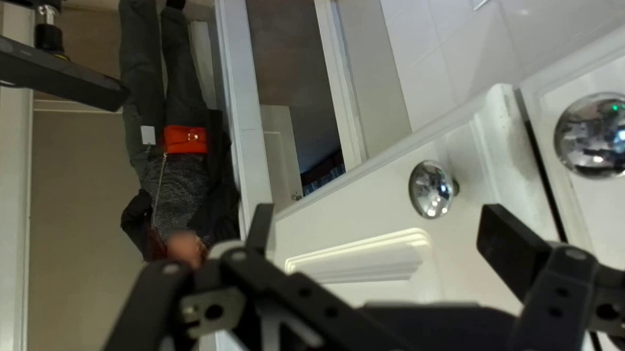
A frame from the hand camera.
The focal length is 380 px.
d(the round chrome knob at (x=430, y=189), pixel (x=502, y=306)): 0.07 m.
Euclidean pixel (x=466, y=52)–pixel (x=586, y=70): 0.48 m.
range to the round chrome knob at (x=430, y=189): 0.21 m.
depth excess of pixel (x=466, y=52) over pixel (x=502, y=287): 0.42 m.
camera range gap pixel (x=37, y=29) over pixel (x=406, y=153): 0.18 m.
